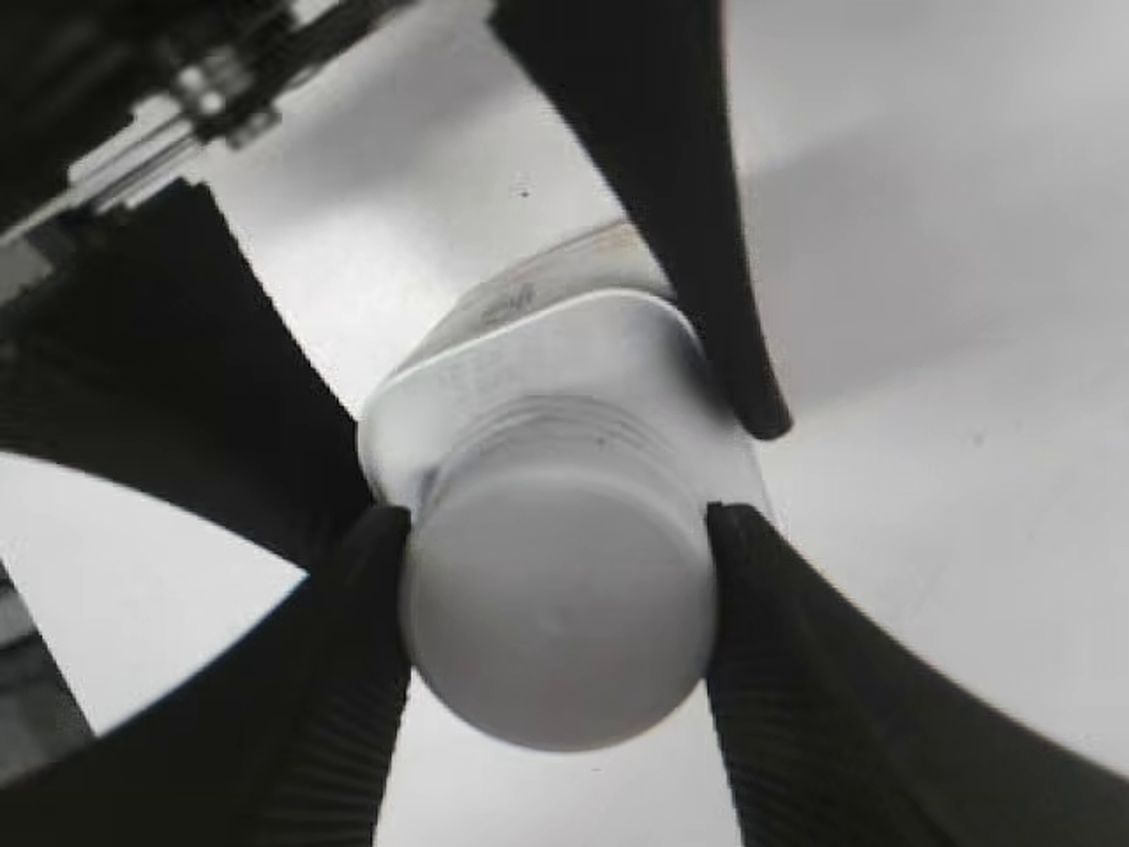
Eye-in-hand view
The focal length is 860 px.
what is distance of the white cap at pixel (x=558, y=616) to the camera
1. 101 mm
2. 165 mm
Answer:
1
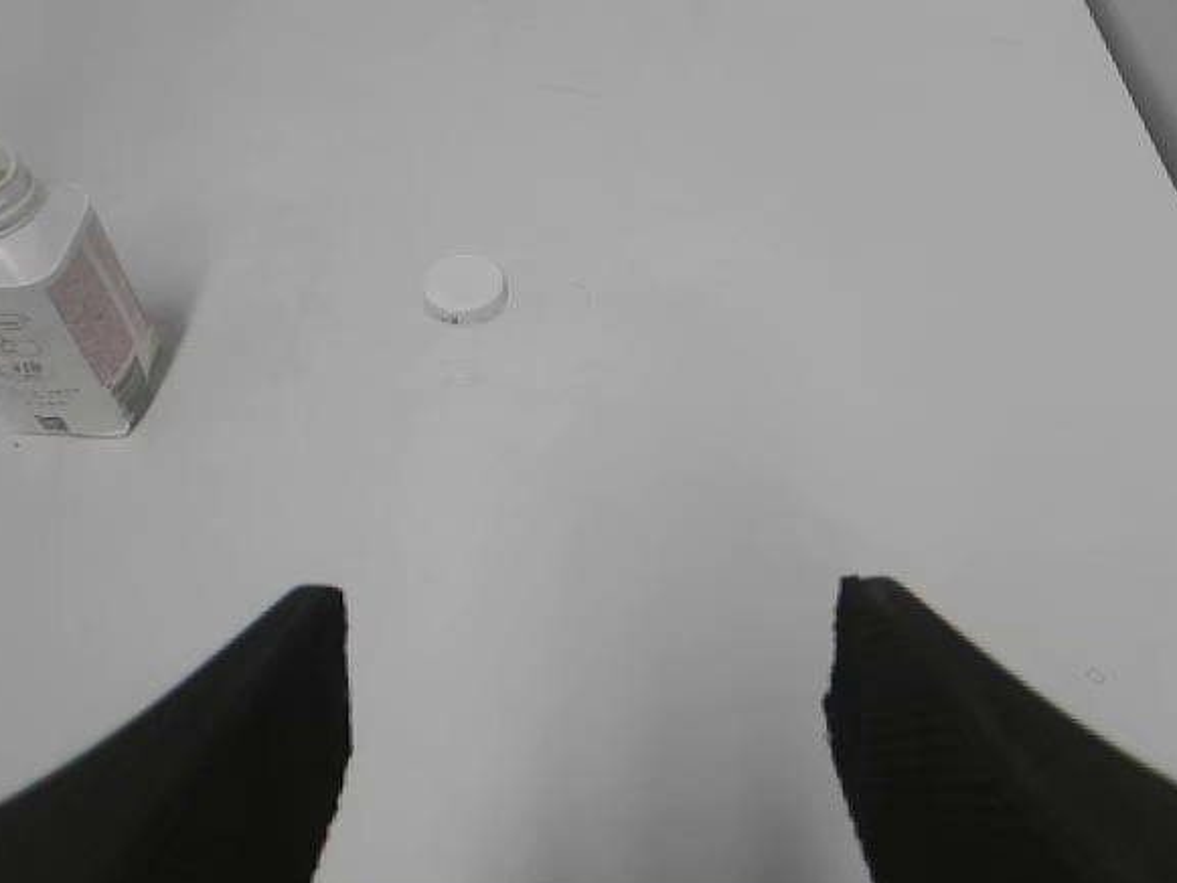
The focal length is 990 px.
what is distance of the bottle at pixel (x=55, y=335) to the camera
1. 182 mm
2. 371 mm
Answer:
2
